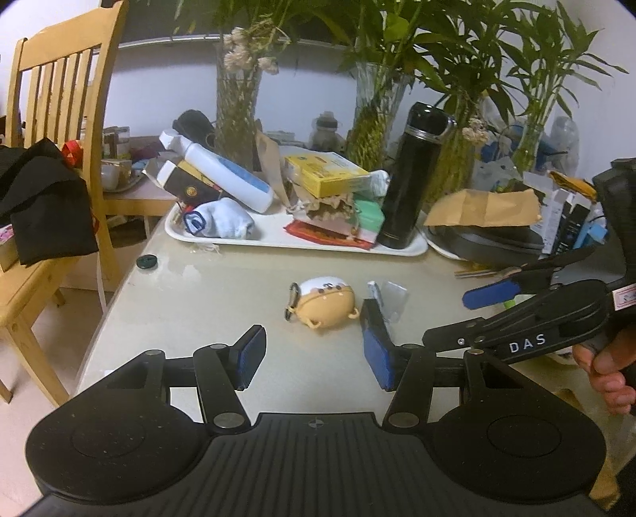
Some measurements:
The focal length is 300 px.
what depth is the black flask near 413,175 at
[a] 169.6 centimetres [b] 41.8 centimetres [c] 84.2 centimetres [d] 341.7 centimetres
[b]
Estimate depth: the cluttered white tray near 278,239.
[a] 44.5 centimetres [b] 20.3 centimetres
[a]
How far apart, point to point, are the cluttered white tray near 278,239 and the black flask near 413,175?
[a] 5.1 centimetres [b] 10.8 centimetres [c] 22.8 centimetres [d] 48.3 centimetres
[c]
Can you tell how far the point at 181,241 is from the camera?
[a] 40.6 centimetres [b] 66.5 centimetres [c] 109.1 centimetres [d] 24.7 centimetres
[a]
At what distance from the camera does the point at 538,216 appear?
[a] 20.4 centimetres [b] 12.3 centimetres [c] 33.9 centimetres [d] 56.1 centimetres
[c]
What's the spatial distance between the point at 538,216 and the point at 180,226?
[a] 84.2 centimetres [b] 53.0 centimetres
[b]
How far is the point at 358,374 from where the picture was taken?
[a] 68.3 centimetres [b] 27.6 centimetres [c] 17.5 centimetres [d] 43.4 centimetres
[b]
